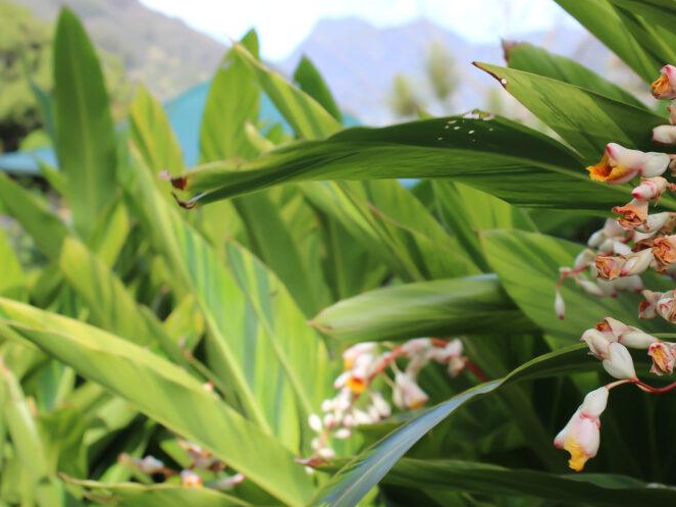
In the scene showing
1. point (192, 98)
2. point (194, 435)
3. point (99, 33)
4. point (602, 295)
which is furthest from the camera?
point (99, 33)

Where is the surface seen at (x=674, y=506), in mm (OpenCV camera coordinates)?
(188, 141, 478)

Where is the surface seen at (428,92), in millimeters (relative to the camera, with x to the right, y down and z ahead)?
(2021, -3585, 19191)

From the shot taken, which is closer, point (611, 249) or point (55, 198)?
point (611, 249)

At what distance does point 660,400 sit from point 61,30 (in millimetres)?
801

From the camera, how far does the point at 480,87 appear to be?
16.9m

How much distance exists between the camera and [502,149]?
1.22 ft

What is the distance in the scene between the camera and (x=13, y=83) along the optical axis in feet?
65.2

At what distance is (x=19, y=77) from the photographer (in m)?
20.7

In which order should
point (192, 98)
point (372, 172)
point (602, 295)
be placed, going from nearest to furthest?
point (372, 172) < point (602, 295) < point (192, 98)

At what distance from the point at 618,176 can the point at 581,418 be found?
9 cm

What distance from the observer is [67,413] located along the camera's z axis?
0.79 m

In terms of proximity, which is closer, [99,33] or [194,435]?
[194,435]

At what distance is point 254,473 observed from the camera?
0.66m

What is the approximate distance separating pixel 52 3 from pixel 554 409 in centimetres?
5402

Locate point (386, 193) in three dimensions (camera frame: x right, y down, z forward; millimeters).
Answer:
(35, -43, 622)

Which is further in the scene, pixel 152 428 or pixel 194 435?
pixel 152 428

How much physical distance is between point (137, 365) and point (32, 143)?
250cm

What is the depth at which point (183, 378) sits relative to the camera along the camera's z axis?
1.99ft

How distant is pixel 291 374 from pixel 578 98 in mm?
464

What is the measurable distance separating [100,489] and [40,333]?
0.49ft

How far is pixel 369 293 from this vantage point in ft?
1.81

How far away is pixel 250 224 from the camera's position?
2.78 ft
